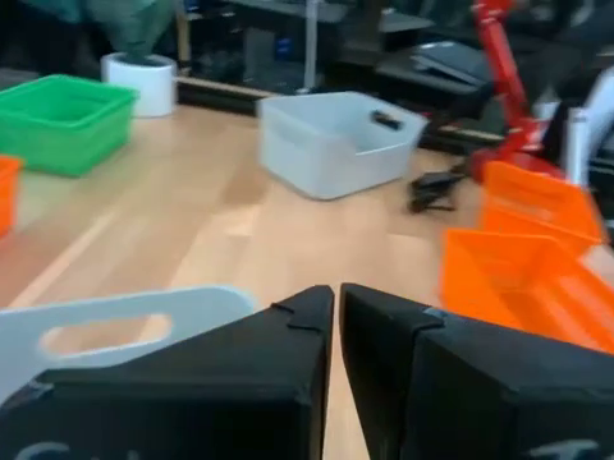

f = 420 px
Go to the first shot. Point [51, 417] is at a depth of 3.6 cm.
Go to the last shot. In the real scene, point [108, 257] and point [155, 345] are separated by 16.4 cm, point to point.
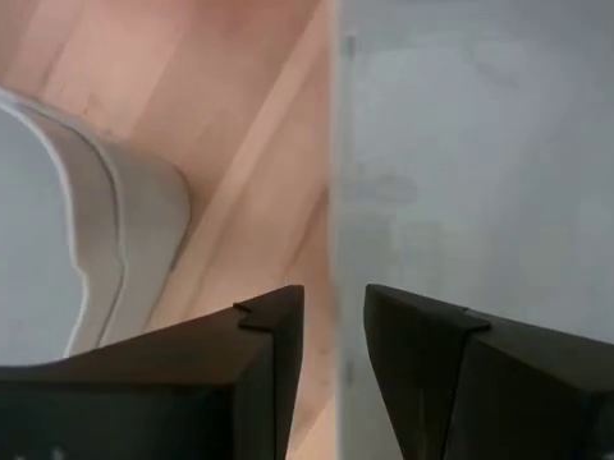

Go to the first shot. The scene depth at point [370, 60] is 62.7 cm.
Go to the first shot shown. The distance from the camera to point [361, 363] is 8.4 cm.
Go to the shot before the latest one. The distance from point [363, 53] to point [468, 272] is 41.5 cm.
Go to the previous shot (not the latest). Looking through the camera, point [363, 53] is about 62.4 cm away.
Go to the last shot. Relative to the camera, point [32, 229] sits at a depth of 19.2 cm.
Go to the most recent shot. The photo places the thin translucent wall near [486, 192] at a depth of 18.5 cm.
